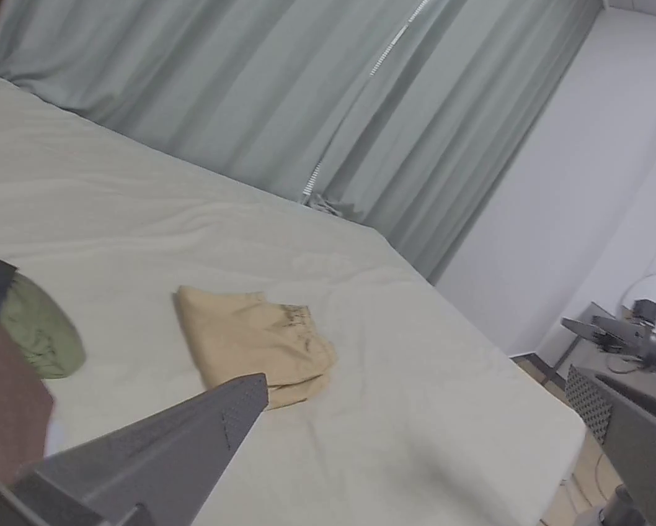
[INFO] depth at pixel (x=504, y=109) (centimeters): 170
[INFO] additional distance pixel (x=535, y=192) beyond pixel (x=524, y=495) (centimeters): 142
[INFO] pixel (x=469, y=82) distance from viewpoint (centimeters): 152
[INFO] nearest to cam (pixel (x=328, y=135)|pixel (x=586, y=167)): pixel (x=328, y=135)
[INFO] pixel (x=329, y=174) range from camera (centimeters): 158
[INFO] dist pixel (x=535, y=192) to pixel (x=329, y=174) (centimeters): 150
